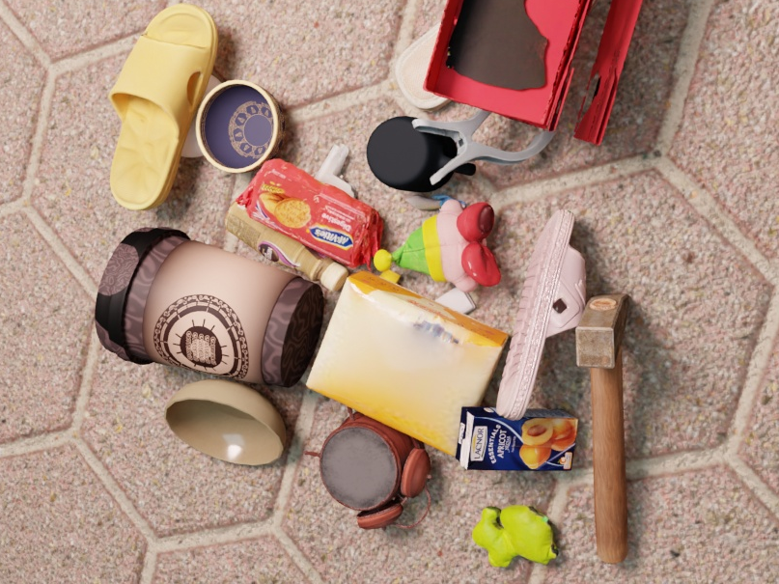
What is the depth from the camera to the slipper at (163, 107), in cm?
107.7
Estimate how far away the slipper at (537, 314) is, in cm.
95.7
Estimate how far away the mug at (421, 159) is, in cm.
101.5
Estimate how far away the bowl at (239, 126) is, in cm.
110.3
